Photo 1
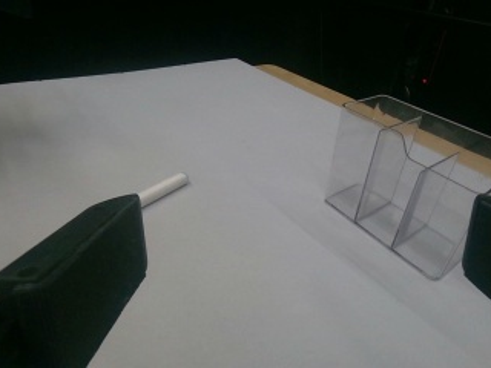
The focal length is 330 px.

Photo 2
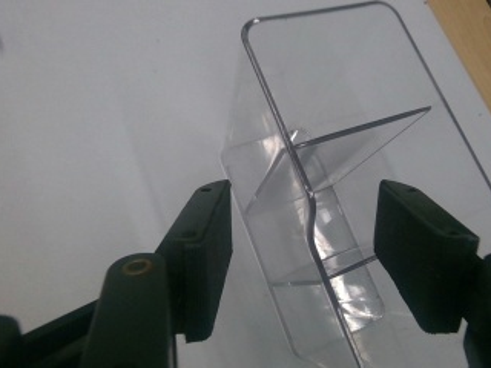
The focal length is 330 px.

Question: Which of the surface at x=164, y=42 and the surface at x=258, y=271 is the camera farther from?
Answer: surface at x=164, y=42

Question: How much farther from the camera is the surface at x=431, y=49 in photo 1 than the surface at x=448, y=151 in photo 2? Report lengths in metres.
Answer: 1.666

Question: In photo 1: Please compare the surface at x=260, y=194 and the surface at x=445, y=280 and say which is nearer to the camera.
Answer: surface at x=445, y=280

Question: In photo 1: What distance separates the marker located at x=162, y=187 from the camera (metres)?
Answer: 0.320

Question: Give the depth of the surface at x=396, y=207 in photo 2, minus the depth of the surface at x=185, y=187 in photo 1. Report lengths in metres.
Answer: -0.257

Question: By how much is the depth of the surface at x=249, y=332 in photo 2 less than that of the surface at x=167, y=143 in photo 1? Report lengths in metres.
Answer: 0.242

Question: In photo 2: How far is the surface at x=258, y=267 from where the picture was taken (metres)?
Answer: 0.185

